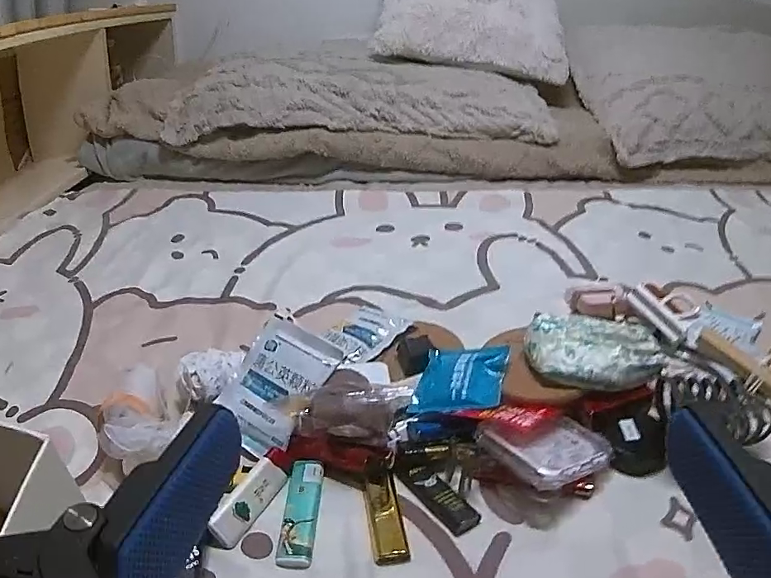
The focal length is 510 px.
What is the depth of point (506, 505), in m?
0.289
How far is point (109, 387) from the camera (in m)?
0.346
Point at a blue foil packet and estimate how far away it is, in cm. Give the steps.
Position in the image: (456, 380)
Opposite edges: (417, 384), (503, 377)
Span in pixels = √((503 − 417)² + (384 − 377)²) = 86 px
True span ≈ 6.1 cm
Distance = focal length × true span ÷ span in pixels = 510 × 6.1 ÷ 86 = 36.2 cm
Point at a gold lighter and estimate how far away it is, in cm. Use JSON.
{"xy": [378, 488], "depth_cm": 29.8}
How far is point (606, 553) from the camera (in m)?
0.251
